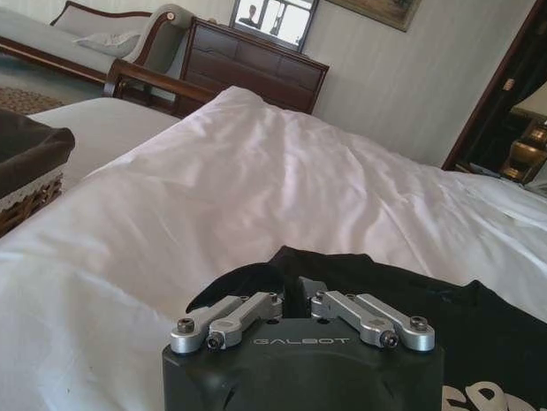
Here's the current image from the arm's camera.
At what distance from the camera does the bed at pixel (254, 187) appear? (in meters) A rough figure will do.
0.56 m
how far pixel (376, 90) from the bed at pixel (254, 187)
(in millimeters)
3027 mm
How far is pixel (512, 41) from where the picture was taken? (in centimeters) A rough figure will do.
307 cm
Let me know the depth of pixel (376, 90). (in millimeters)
3231 mm
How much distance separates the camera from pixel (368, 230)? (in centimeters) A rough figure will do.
58 cm
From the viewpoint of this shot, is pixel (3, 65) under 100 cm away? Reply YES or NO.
NO
